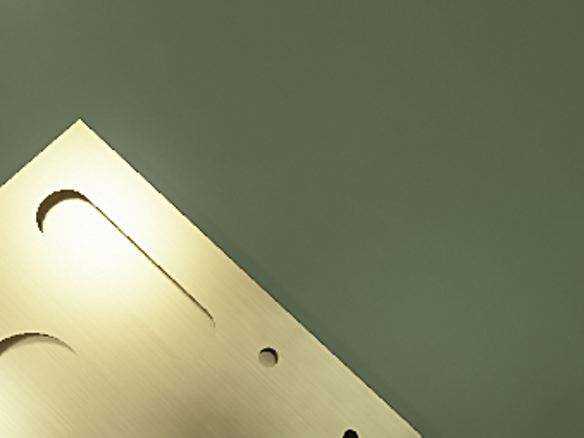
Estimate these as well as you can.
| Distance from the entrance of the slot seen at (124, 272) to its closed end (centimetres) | 0.5 |
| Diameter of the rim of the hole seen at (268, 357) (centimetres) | 0.6 |
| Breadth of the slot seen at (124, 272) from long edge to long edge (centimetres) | 1.7 |
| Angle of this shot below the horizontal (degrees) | 70 |
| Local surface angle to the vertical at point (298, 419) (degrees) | 90 |
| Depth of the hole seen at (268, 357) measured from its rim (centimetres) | 0.9 |
